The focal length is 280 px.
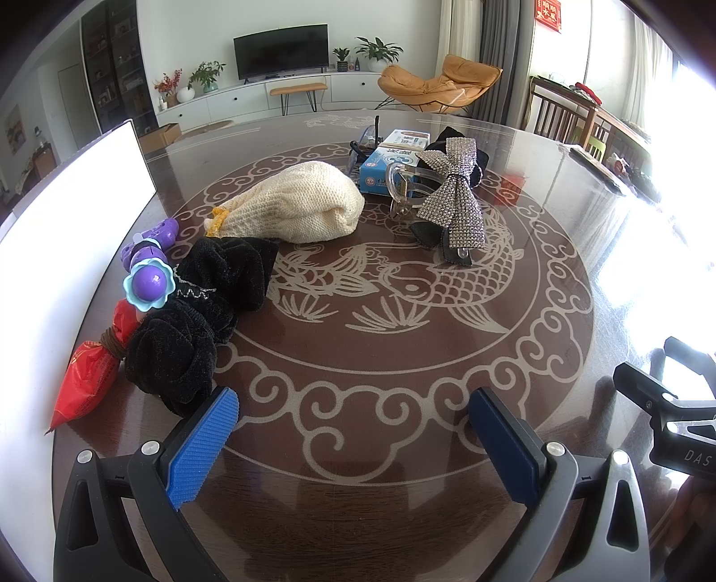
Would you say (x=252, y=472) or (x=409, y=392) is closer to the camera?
(x=252, y=472)

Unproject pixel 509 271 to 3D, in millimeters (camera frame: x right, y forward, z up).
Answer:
(108, 164, 27)

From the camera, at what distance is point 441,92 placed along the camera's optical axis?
1.264 m

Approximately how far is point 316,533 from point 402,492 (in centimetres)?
3.8

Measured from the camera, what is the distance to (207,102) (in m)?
1.836

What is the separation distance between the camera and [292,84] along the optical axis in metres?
1.855

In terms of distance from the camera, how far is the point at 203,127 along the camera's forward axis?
6.560 feet

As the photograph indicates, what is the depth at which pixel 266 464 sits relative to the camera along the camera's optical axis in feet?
0.325

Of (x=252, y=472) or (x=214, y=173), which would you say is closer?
(x=252, y=472)

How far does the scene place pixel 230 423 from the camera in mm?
101

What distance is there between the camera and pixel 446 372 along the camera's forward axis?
123 millimetres

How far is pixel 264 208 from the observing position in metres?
0.149

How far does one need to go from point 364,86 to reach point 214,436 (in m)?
2.853

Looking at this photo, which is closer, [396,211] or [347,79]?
[396,211]

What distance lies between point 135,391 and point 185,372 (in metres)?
0.064

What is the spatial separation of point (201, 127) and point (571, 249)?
10.114 feet

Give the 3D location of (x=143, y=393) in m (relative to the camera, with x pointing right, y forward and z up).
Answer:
(-0.112, 0.114, -0.045)
